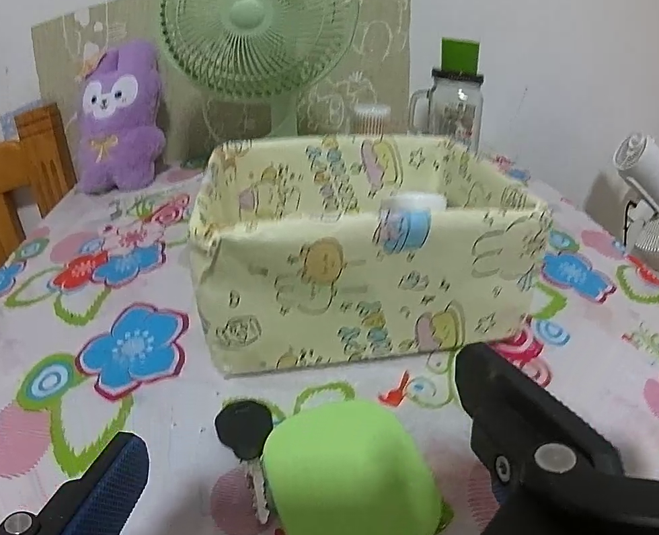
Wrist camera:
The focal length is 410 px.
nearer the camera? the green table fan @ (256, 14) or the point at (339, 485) point at (339, 485)
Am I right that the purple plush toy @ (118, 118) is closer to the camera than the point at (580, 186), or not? Yes
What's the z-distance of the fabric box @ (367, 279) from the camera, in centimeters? 20.7
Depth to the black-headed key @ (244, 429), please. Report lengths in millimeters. 203
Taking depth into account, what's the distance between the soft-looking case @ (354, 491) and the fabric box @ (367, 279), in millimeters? 103
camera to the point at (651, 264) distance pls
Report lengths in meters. 0.643
